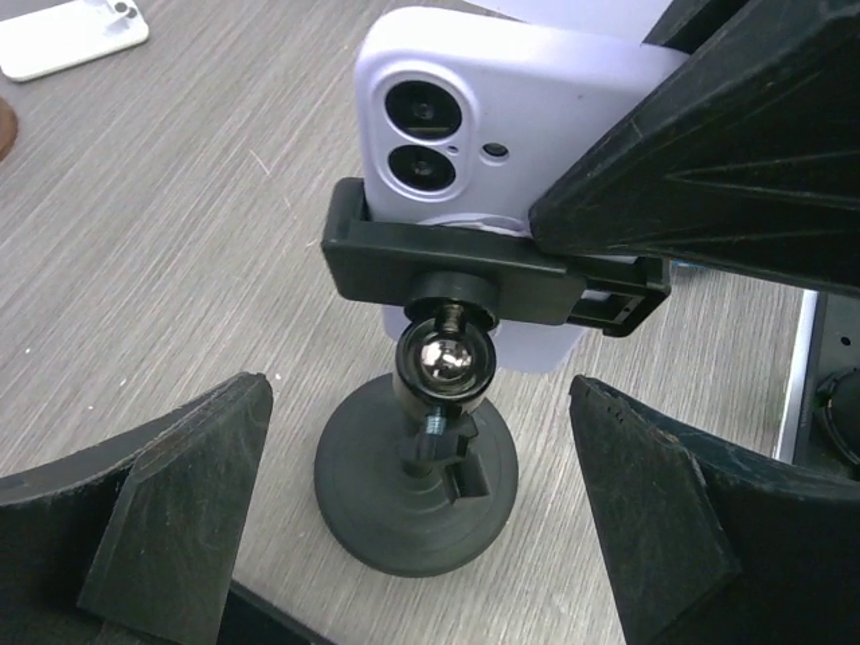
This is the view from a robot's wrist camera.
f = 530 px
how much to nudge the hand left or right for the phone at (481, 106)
0.5in to the right.
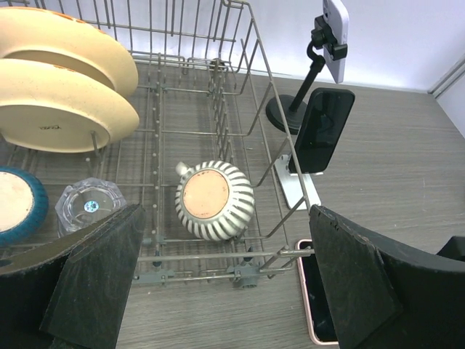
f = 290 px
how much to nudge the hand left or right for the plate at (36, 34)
8.4in to the left.
